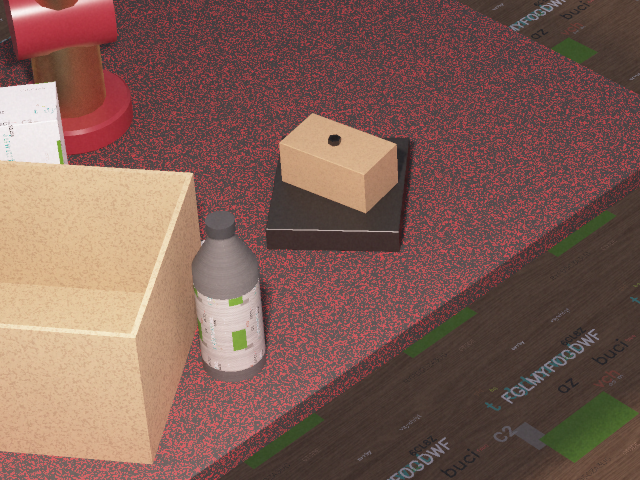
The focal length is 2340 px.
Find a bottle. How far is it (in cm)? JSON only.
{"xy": [228, 303], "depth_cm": 237.5}
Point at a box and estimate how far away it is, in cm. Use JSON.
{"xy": [340, 166], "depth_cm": 258.2}
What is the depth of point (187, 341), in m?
2.474
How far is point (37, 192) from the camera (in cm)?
249.2
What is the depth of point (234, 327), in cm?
239.7
